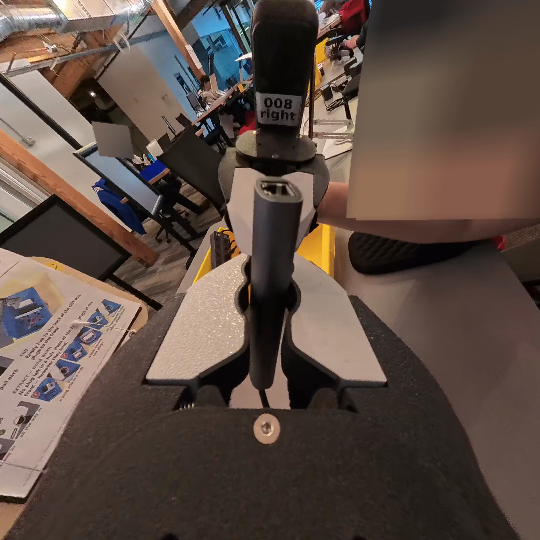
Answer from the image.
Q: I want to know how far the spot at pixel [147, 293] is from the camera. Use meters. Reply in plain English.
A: Around 2.62 m.
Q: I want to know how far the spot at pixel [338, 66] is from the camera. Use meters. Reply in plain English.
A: Around 1.60 m.
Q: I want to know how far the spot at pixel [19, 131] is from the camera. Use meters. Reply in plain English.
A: Around 3.72 m.
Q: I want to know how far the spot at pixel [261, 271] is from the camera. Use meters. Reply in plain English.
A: Around 0.09 m.
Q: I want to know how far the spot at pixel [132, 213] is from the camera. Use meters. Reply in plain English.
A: Around 3.06 m.
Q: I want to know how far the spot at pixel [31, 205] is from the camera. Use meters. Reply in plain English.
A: Around 3.60 m.
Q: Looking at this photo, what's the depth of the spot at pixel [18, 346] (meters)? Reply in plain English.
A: Roughly 0.34 m.
